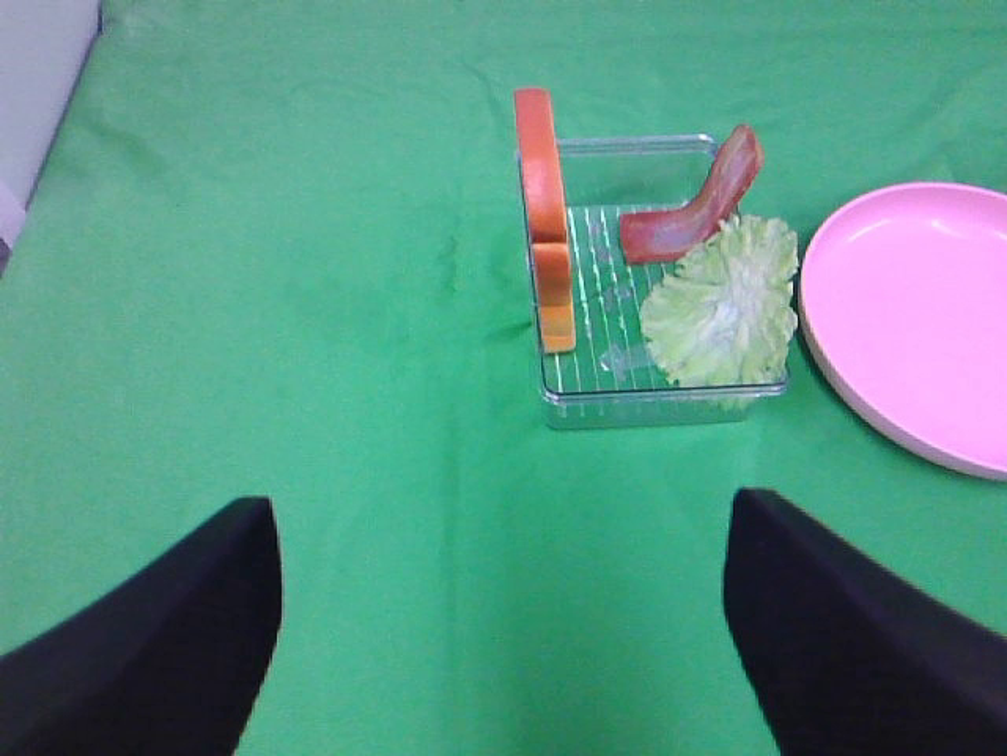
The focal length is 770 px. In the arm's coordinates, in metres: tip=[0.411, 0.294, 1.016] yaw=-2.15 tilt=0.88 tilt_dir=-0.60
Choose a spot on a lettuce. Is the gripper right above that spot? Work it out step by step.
Lettuce: pixel (718, 322)
Where the gripper would land: (470, 711)
Gap right in the picture ≈ 0.144 m
Gap up in the picture ≈ 0.211 m
Picture right, in the arm's axes = (cos(yaw), sin(yaw)) = (cos(-2.15), sin(-2.15)) = (-0.547, -0.837)
Picture up, in the arm's axes = (-sin(yaw), cos(yaw)) = (0.837, -0.547)
Move = gap right · picture right + gap up · picture up = 0.144 · (-0.547, -0.837) + 0.211 · (0.837, -0.547) = (0.098, -0.236) m
New position = tip + move = (0.411, 0.294) + (0.098, -0.236) = (0.509, 0.058) m
Distance to move = √(0.098² + (-0.236)²) = 0.256 m
Lined up (within 0.02 m)? 0.256 ≥ 0.02, so no
